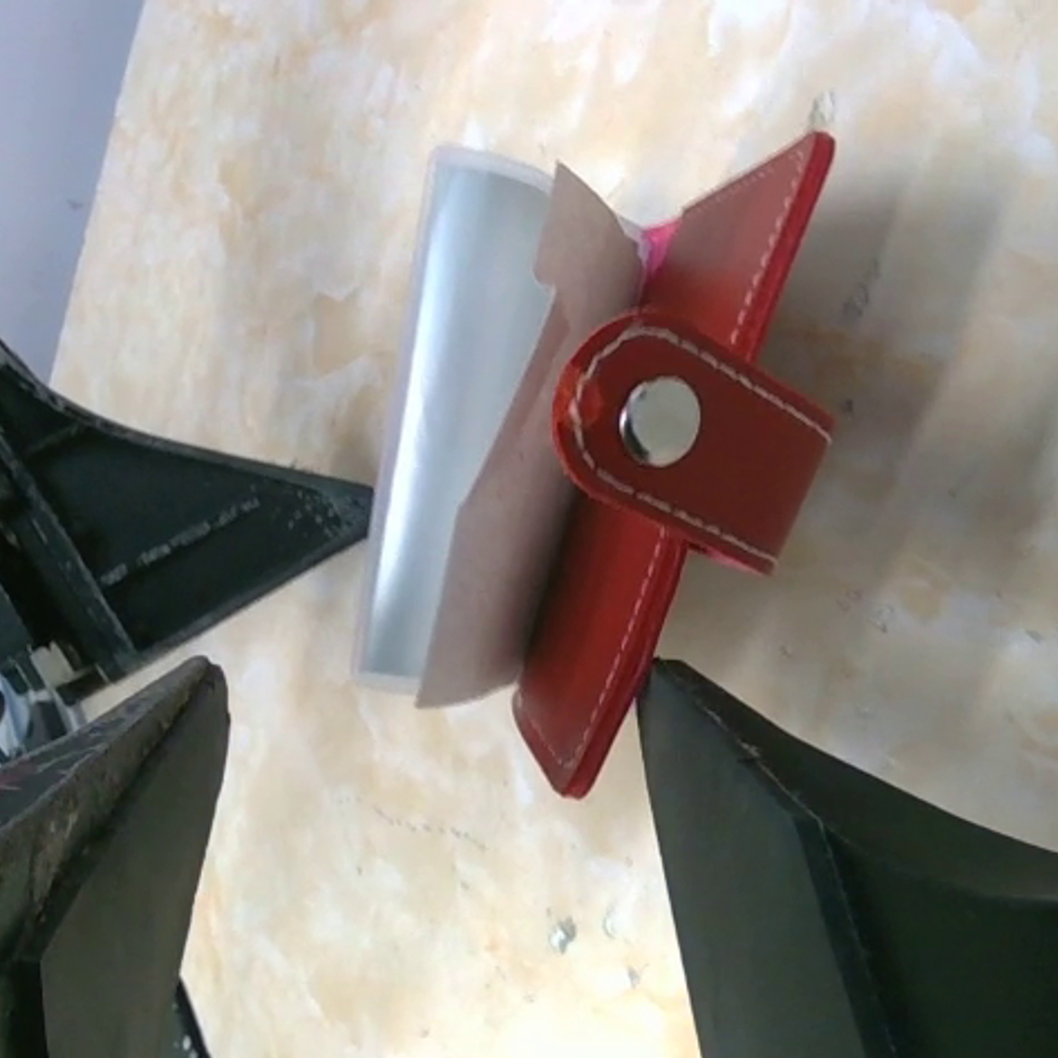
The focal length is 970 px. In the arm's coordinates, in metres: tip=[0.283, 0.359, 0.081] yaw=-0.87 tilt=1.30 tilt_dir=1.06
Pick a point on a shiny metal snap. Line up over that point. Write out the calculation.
Shiny metal snap: at (660, 417)
Going straight down, the gripper lands at: (554, 687)
Error right in the image ≈ 0.042 m
Error up in the image ≈ 0.030 m
Image right, in the arm's axes = (cos(yaw), sin(yaw)) = (cos(-0.87), sin(-0.87)) = (0.645, -0.764)
Image up, in the arm's axes = (-sin(yaw), cos(yaw)) = (0.764, 0.645)
Move = error right × image right + error up × image up = 0.042 × (0.645, -0.764) + 0.030 × (0.764, 0.645) = (0.050, -0.013) m
New position = tip + move = (0.283, 0.359) + (0.050, -0.013) = (0.333, 0.346) m
Length of the move = √(0.050² + (-0.013)²) = 0.052 m
Already lined up (within 0.02 m)? 0.052 ≥ 0.02, so no
